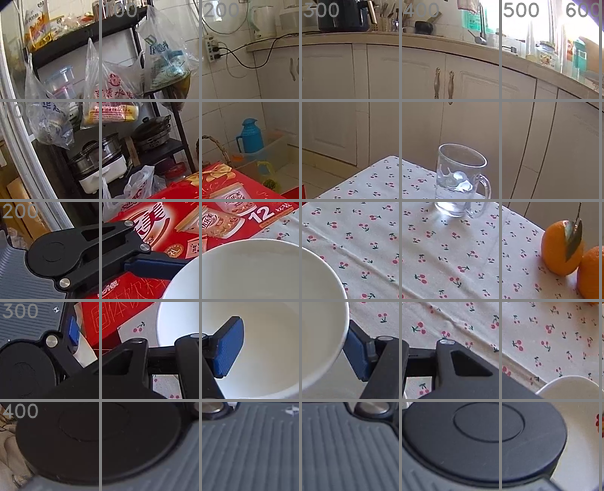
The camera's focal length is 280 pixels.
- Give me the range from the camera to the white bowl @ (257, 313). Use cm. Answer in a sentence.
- It's roughly 17.5 centimetres from the lens.
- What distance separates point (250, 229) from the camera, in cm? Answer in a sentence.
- I'd estimate 46.2 centimetres.
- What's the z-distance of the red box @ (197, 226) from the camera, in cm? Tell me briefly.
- About 49.1 centimetres from the camera.
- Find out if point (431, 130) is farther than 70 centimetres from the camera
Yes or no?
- yes
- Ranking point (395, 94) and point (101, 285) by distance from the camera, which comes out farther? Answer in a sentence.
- Point (395, 94) is farther.
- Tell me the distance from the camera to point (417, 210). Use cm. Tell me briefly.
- Looks like 41.2 centimetres.
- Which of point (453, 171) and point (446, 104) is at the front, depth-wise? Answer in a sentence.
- It looks like point (453, 171) is nearer.
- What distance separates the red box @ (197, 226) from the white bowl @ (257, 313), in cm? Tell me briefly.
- approx 36.3 centimetres
